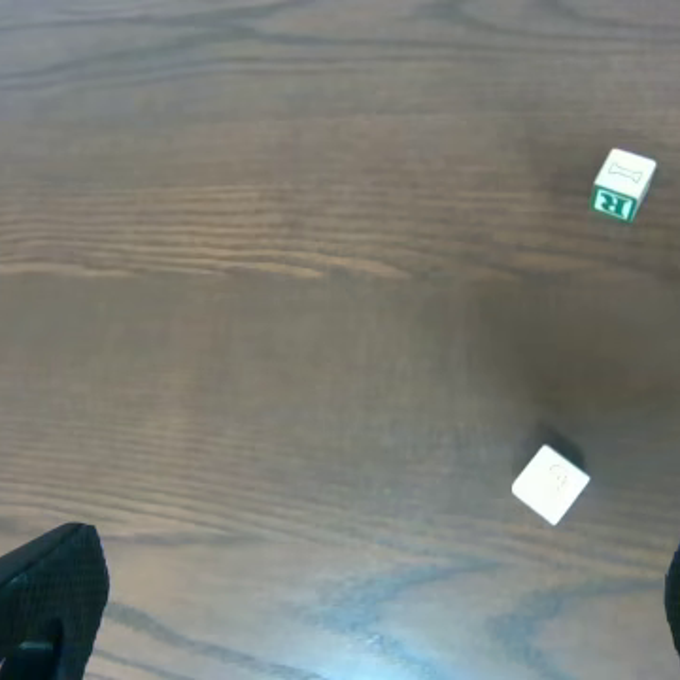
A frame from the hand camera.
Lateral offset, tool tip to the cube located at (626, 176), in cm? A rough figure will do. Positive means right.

15

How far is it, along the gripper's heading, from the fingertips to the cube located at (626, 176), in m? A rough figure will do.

0.32

